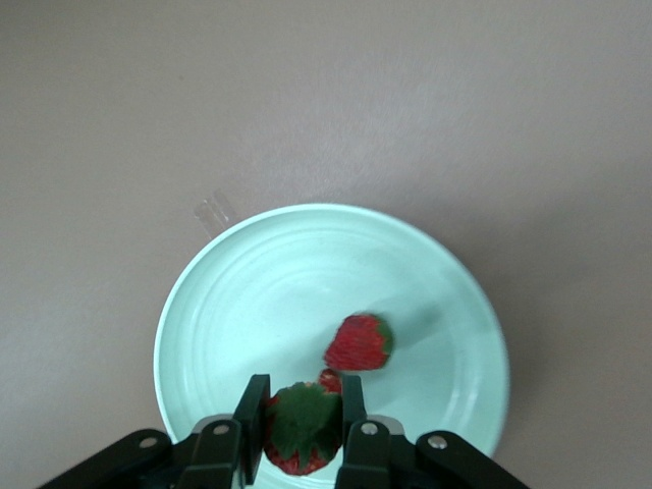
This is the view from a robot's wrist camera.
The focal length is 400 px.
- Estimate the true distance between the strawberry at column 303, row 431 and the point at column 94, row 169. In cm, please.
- approx. 21.3 centimeters
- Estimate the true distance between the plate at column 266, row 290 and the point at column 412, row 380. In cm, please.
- approx. 10.1 centimeters
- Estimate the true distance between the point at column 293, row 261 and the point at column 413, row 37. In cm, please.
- approx. 14.2 centimeters
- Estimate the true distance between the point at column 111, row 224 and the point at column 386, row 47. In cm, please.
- approx. 19.9 centimeters
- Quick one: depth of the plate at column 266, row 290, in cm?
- approx. 23.7 centimeters
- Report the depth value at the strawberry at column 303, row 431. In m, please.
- approx. 0.133 meters
